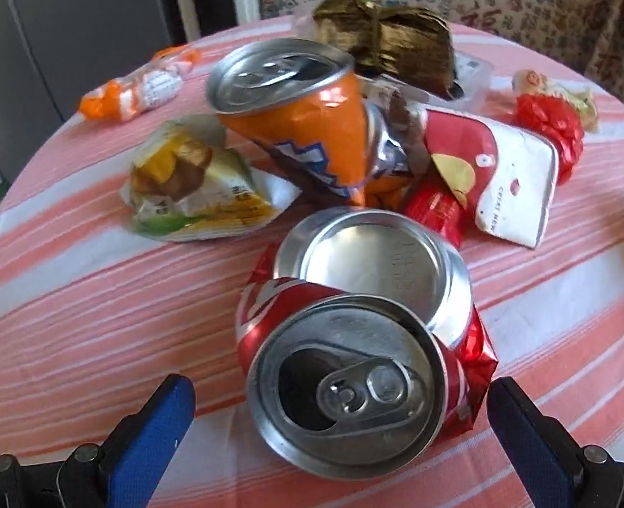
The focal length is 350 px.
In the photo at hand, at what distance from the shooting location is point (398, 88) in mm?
134

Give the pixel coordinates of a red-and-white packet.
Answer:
[500, 177]

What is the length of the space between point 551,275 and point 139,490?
17.4 centimetres

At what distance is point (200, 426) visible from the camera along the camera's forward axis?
0.355 ft

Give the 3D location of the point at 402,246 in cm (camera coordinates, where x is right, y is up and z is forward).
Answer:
(2.8, 0.2, 10.8)

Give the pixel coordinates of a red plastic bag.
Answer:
(551,126)

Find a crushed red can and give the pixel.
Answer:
(353, 358)

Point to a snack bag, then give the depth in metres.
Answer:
(195, 188), 0.129 metres

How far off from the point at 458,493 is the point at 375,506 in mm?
28

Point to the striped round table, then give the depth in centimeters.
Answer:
(60, 313), 14.0 centimeters

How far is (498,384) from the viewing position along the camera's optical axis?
0.093m

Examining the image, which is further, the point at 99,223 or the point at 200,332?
the point at 99,223

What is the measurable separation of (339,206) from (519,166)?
0.083 m

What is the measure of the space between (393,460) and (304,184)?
0.098 meters

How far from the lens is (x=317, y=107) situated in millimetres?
103

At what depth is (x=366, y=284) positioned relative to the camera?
106mm

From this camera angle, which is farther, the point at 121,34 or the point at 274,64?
the point at 121,34

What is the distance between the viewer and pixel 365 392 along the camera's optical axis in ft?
0.261

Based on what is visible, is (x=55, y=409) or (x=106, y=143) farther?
(x=106, y=143)

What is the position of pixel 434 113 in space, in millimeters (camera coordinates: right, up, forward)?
(47, 56, 125)

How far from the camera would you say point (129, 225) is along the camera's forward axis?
167mm

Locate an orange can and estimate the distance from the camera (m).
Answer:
(308, 132), 0.105 m

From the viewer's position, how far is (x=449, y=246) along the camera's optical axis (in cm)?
10.9
